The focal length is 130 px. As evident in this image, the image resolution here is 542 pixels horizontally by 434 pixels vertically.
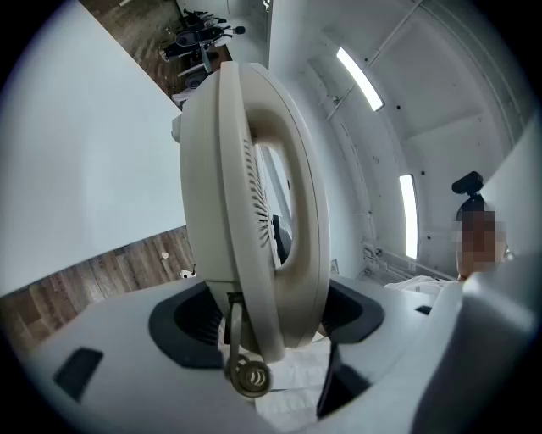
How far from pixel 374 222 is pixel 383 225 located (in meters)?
0.214

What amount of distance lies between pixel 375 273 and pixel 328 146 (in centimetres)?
318.4

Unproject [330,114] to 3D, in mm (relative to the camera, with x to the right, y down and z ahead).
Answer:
(1302, -2140, 2187)

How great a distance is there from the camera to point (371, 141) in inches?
73.32

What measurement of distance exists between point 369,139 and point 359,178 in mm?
807

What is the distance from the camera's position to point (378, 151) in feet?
5.955

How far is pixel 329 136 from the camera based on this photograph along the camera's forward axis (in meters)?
2.448

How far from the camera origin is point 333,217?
2623mm

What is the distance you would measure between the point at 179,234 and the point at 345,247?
3172 millimetres

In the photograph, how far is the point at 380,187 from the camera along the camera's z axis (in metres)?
2.058

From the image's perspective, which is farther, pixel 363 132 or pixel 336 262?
pixel 336 262

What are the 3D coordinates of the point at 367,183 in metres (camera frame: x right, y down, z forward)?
(1.965, -0.609, 2.196)

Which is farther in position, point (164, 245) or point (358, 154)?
point (358, 154)

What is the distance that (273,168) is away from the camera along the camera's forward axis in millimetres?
2491

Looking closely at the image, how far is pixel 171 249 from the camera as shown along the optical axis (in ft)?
3.423

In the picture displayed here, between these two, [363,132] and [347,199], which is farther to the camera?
[347,199]

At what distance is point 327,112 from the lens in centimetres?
231.3

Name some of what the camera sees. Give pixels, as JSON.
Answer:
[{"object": "coiled cord", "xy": [248, 375]}, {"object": "handset", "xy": [253, 196]}]
